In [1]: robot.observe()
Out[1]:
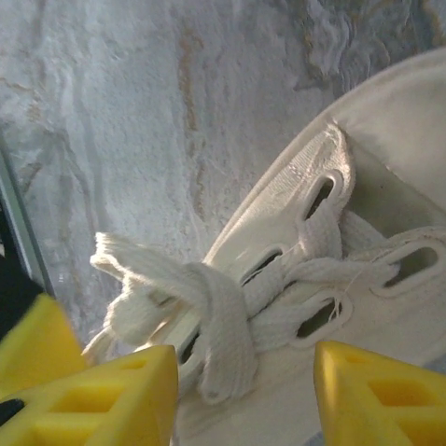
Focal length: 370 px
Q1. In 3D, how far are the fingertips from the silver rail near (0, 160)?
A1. It's 36.6 cm.

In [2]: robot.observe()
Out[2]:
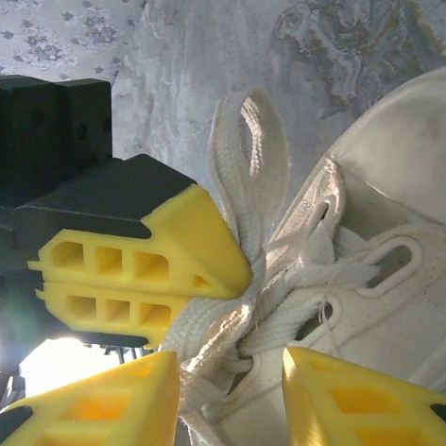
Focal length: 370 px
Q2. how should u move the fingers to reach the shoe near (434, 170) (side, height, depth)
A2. Roughly 6.1 cm to the right, 4.0 cm up and 3.7 cm forward.

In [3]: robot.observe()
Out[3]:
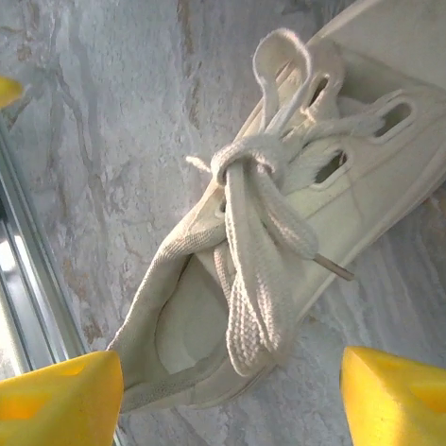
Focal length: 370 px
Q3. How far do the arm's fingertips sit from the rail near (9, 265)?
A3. 31.5 cm, roughly.

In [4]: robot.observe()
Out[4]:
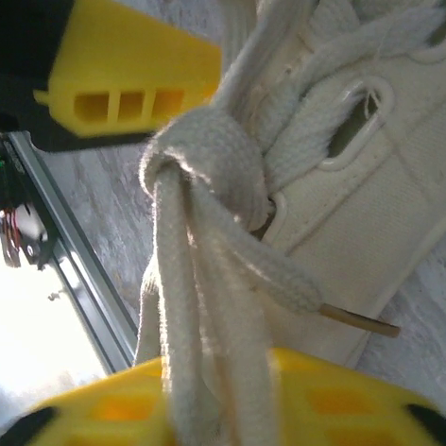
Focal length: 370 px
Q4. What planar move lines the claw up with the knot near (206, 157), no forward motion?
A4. I'd say 0.5 cm to the left and 5.3 cm up.

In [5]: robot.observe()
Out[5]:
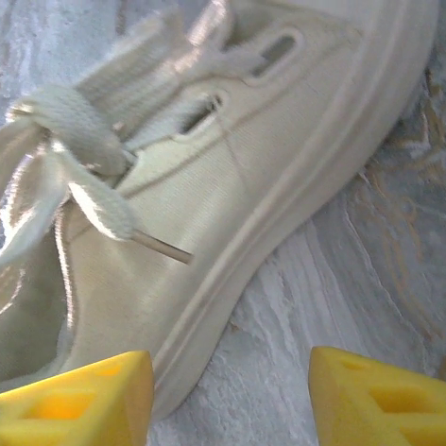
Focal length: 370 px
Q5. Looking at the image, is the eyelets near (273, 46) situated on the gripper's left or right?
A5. Easy: right.

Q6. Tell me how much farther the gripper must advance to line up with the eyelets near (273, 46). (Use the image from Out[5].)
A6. I'd say 6.8 cm.

